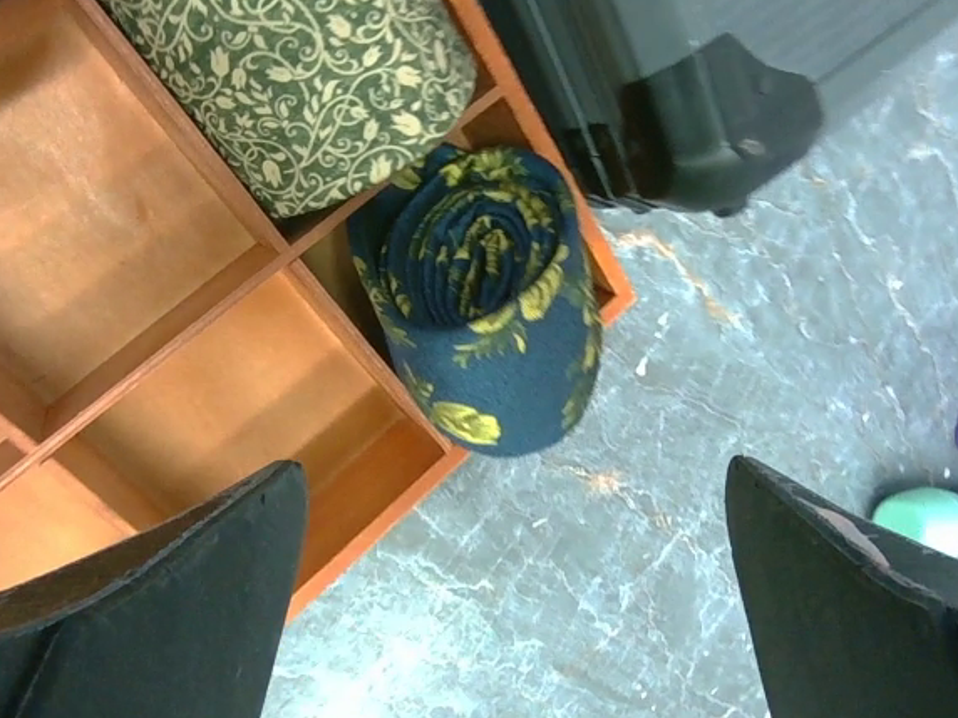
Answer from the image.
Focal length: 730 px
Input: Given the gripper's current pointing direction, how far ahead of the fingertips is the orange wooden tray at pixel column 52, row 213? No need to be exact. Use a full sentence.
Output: The gripper's remaining advance to be level with the orange wooden tray at pixel column 52, row 213 is 9 centimetres.
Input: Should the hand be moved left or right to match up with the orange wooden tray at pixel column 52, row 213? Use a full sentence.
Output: The orange wooden tray at pixel column 52, row 213 is positioned to the gripper's left.
